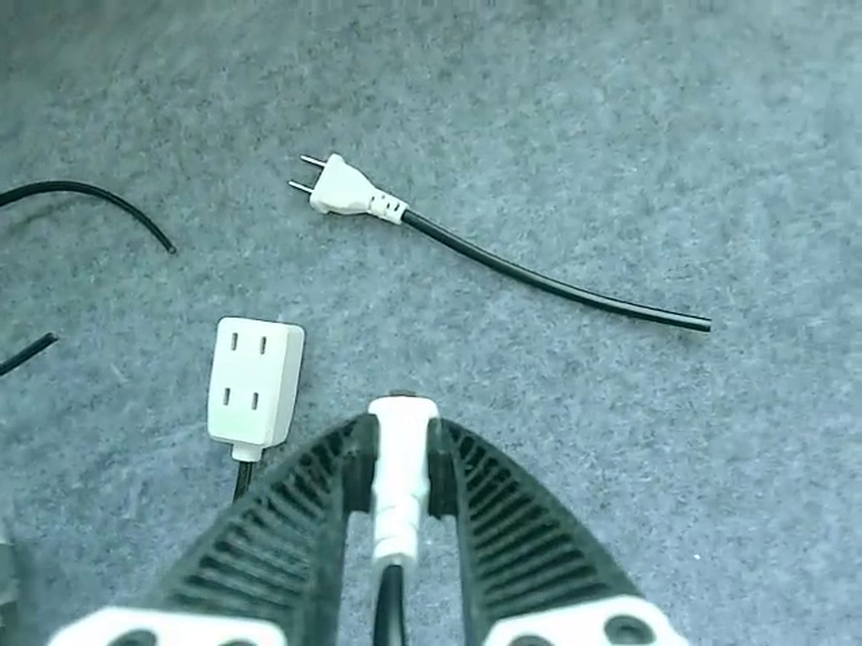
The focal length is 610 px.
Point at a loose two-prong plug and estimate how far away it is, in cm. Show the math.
Pixel: (344, 187)
Endpoints: (334, 211), (361, 174)
Size in pixels = √((361 − 334)² + (211 − 174)²) = 46 px
True size ≈ 1.9 cm
Depth = focal length × true size / size in pixels = 610 × 1.9 / 46 = 25.2 cm
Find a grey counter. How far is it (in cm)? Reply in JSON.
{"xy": [674, 163], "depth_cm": 25.2}
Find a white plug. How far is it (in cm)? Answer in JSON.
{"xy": [400, 451], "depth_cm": 12.3}
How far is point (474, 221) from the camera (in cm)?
25.9
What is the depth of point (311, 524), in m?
0.096
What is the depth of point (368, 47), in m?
0.275
